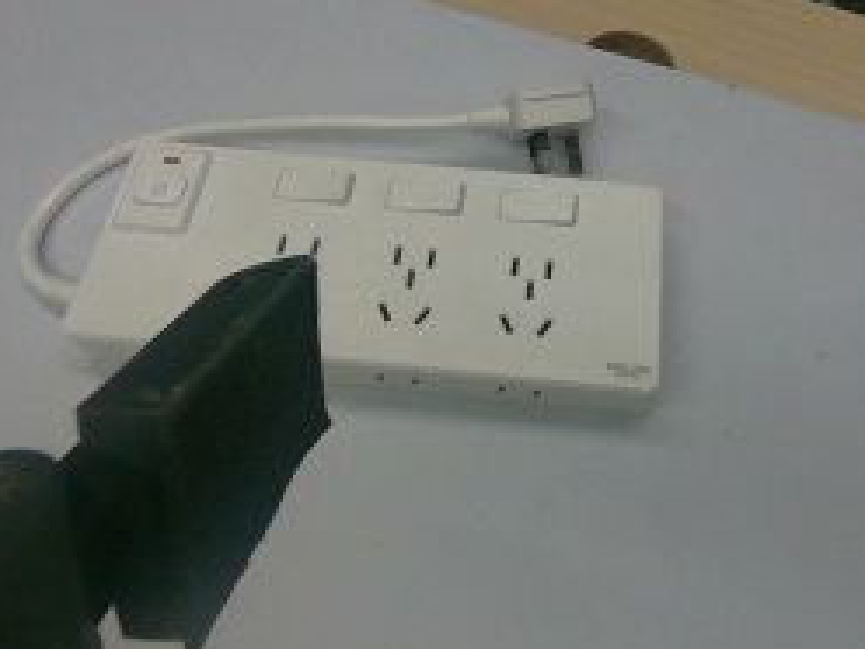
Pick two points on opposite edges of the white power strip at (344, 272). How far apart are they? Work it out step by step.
Actual size ≈ 21.2 cm
Edges: (95, 250), (661, 301)
Size in the image = √((661 - 95)² + (301 - 250)²) = 568 px
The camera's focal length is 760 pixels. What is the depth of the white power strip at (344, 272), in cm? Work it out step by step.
Distance from the camera = focal length × actual size / size in the image = 760 × 21.2 / 568 = 28.4 cm
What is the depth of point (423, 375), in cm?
26.8
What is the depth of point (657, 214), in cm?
29.6
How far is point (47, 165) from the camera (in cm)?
33.0
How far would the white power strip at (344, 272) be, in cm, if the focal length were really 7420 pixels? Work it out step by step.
Distance from the camera = focal length × actual size / size in the image = 7420 × 21.2 / 568 = 276.9 cm
